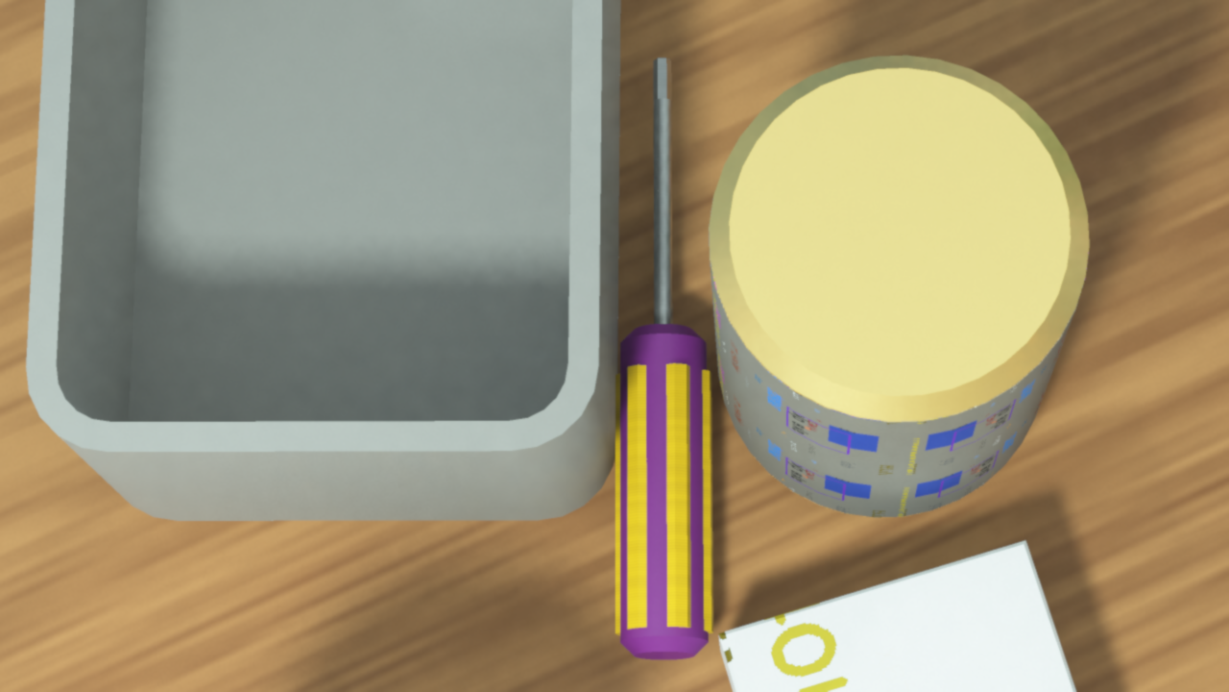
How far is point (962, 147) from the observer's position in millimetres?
619

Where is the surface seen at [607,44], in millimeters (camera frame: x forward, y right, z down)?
(685, -2, -65)

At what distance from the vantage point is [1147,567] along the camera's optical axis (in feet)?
2.32

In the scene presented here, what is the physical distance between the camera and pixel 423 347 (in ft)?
2.38

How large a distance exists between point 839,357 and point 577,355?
0.06 metres

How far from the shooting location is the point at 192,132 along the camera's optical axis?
74.0 centimetres

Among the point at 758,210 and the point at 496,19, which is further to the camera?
the point at 496,19

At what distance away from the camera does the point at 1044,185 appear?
616 millimetres

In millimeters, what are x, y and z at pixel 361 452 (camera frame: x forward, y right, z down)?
(645, -51, 22)

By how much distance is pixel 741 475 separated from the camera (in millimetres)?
718

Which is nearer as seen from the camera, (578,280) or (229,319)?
(578,280)

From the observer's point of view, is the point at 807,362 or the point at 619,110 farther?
the point at 619,110

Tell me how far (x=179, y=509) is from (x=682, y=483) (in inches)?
4.44

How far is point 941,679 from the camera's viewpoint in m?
0.68

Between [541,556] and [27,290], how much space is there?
135mm

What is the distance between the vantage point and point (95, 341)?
27.16 inches

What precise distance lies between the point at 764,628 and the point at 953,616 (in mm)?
41
